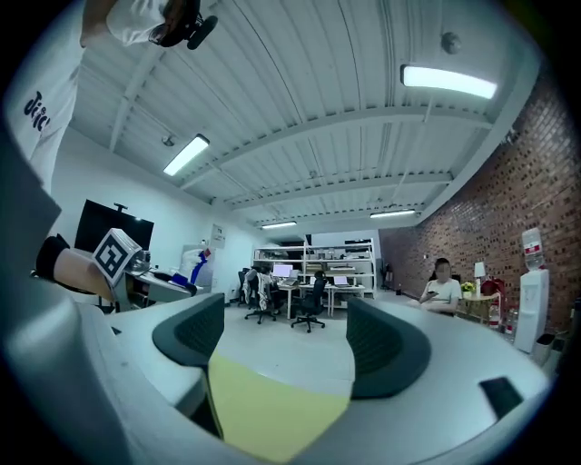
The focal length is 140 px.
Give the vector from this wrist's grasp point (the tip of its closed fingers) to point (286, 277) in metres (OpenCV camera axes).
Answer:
(0.029, 1.283, 3.559)

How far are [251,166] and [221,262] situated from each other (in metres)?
2.551

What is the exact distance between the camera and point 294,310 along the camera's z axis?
288.7cm

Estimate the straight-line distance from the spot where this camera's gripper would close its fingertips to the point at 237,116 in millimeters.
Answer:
2054

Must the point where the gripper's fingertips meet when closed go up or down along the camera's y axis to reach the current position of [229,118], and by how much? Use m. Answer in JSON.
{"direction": "up", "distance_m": 1.480}

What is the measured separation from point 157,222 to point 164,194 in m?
0.617

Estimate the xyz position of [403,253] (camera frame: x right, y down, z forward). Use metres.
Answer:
(4.648, 0.976, 4.389)

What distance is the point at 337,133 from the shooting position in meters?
1.590

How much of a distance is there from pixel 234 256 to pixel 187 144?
3.210m

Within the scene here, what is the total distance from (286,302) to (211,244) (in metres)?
2.453

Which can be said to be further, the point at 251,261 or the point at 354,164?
the point at 251,261

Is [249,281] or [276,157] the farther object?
[249,281]

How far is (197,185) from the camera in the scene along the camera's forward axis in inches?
113.10

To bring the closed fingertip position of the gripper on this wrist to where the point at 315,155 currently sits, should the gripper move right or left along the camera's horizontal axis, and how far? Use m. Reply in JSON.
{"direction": "right", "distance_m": 0.489}

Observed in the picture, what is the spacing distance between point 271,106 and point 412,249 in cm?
555.1

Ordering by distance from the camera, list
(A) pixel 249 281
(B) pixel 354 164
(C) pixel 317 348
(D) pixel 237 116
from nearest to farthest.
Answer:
(D) pixel 237 116 → (C) pixel 317 348 → (B) pixel 354 164 → (A) pixel 249 281

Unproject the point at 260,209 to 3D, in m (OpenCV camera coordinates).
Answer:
(-0.774, -0.601, 4.096)

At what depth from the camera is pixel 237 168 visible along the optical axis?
240.3 centimetres

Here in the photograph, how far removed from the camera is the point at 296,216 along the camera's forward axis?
4589mm

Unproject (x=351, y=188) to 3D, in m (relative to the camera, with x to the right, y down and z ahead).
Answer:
(1.328, -0.817, 2.539)

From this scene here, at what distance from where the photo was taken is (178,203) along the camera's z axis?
2637mm

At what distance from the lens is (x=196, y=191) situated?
121.52 inches

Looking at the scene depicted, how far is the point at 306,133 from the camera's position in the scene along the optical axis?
1.491 metres

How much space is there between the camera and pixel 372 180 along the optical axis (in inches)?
93.38

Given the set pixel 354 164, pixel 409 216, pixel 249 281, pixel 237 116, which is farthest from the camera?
pixel 409 216

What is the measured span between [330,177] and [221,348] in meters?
3.307

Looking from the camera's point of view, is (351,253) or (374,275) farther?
(351,253)
